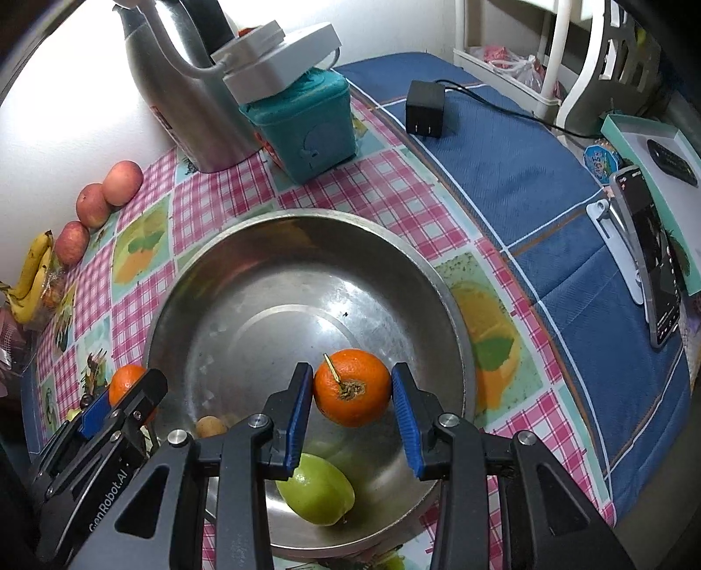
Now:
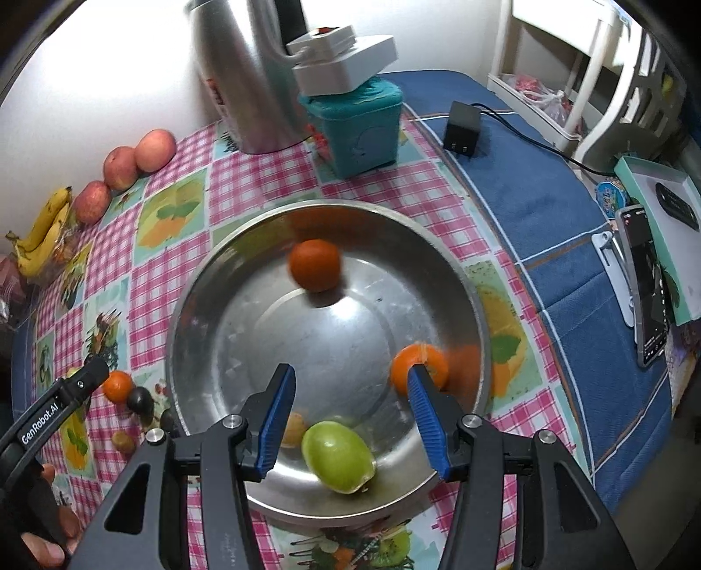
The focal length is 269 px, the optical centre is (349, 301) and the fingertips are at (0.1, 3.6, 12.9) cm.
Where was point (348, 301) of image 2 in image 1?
[313, 319]
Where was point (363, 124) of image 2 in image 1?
[307, 123]
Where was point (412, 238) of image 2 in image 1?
[372, 241]
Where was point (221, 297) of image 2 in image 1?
[189, 328]
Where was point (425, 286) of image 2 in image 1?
[393, 293]
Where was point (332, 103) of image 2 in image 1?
[269, 107]
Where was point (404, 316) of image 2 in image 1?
[375, 330]
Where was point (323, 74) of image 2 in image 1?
[251, 78]
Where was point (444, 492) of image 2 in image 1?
[436, 514]
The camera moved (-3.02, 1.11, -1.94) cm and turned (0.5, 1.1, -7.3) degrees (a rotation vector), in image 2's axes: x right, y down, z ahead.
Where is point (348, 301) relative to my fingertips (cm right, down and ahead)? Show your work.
In image 1: (313, 319)
Lens distortion: small
Without the rotation = (313, 319) rotated by (-0.5, -1.1, 7.3) degrees = (306, 316)
Disparity in x = 306 - 348 = -42 px
Pixels from centre = 306 - 349 = -43 px
Depth = (focal length * move right - pixels from centre * move ahead) / disparity = (269 * (-3.02) - (-43) * (-1.94)) / (-42) = (-812.38 - 83.42) / (-42) = -895.8 / (-42) = 21.3 cm
Right of the camera = (x - centre x) * depth / focal length = (348 - 349) * 21.3 / 269 = -0.1 cm
Down from the camera = (y - centre y) * depth / focal length = (301 - 301) * 21.3 / 269 = 0.0 cm
Offset = (right, down, depth) - fingertips = (-0.1, 0.0, 21.3) - (0.1, 3.6, 12.9) = (-0.2, -3.6, 8.4) cm
Would closing now pinch that exact spot? no
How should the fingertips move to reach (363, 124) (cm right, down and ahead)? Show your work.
In image 1: (307, 123)
Lens distortion: too large to triangulate
Estimated depth: about 19.2 cm
Right of the camera: about 1.2 cm
Down from the camera: about -14.9 cm
Offset = (right, down, depth) - fingertips = (1.2, -14.9, 19.2) - (0.1, 3.6, 12.9) = (1.1, -18.5, 6.3) cm
Would closing now pinch that exact spot? no
